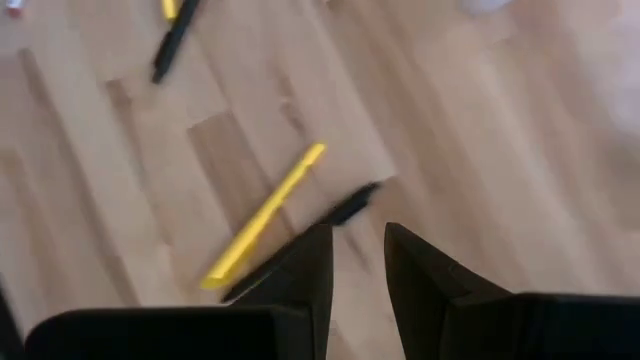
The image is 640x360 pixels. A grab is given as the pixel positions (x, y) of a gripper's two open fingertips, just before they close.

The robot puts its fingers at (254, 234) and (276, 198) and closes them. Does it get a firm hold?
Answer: No

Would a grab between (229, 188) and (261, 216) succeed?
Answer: No

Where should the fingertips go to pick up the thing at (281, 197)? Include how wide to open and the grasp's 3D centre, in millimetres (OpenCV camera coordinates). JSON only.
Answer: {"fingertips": [[248, 203], [281, 230]], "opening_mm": 32, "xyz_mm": [-46, 27, 246]}

